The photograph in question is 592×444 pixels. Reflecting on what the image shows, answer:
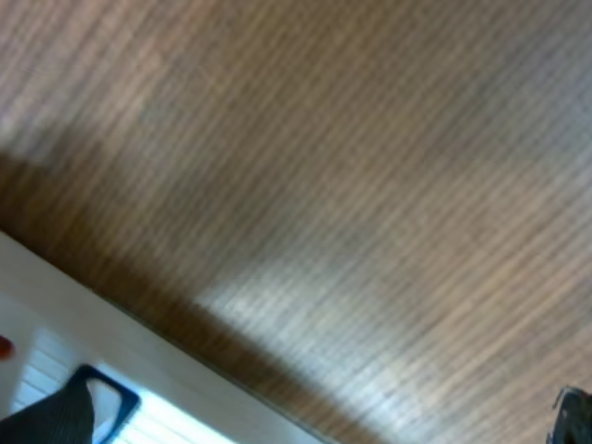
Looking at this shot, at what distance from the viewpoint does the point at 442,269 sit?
11.0cm

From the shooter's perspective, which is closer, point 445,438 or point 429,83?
point 429,83

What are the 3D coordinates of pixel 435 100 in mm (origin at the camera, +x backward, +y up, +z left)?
(-96, 24, -28)

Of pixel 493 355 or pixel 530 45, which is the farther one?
pixel 493 355

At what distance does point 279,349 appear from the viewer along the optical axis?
0.396ft

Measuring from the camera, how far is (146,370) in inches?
4.19

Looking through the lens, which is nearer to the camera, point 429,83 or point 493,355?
point 429,83

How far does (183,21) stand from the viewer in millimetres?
94

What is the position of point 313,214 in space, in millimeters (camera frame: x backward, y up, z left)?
(-107, 2, -4)

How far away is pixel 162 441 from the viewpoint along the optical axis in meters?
0.107

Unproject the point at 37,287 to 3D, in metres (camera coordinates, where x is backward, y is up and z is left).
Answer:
(-0.105, -0.014, 0.055)

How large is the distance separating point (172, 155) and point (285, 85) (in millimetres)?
28

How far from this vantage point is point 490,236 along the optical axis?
106mm

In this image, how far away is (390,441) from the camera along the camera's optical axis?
0.130 metres

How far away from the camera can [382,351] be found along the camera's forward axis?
11.9 cm

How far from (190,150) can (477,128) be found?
6.0 cm

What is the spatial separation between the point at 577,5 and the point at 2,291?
0.124 m

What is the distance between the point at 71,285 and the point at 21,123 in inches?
1.43

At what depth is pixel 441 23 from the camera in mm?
91

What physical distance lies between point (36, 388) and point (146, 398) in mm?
22

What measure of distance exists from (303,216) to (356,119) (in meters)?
0.024
